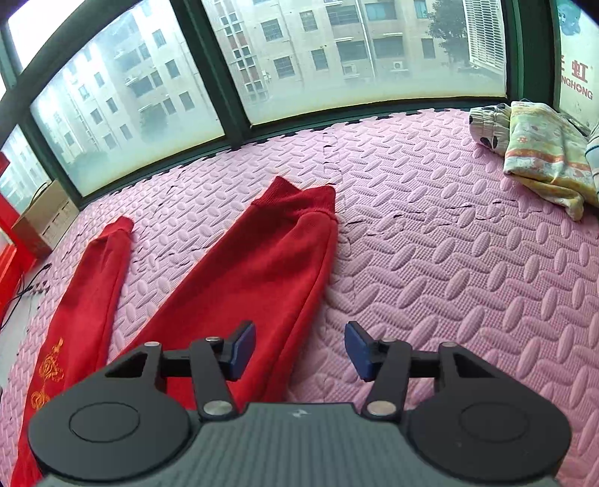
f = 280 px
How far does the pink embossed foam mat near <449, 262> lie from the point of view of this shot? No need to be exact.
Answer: Roughly 8 inches
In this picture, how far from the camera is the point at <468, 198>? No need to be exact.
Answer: Roughly 10 inches
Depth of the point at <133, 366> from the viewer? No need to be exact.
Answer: Roughly 3 inches
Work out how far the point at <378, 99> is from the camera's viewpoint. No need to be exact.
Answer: Roughly 18 inches
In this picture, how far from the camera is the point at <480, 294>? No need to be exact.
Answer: Roughly 7 inches
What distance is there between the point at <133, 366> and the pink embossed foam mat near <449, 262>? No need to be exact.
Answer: Roughly 9 inches
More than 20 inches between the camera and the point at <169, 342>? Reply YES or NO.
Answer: NO
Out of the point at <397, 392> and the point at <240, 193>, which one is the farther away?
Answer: The point at <240, 193>
